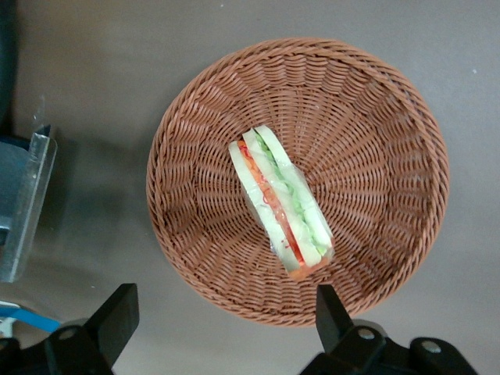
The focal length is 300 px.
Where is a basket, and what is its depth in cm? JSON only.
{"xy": [375, 117], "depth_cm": 30.5}
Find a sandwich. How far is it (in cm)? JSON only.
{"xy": [281, 208], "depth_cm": 25.4}
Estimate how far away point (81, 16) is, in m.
0.319
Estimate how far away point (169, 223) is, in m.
0.322
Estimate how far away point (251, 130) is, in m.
0.305
